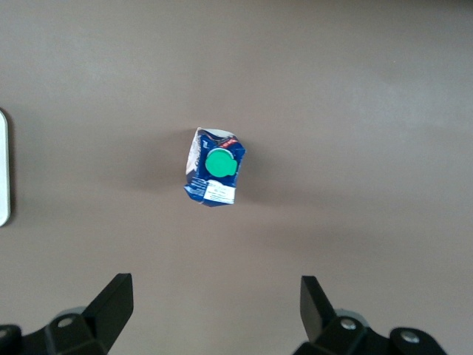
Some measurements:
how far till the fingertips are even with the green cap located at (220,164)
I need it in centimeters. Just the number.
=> 17.9
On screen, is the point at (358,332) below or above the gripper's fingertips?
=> below
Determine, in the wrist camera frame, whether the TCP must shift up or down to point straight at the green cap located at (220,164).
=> up
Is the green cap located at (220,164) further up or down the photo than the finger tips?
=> up
